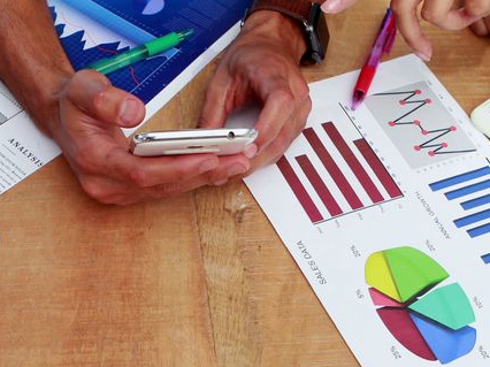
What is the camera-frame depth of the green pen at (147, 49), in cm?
90.7
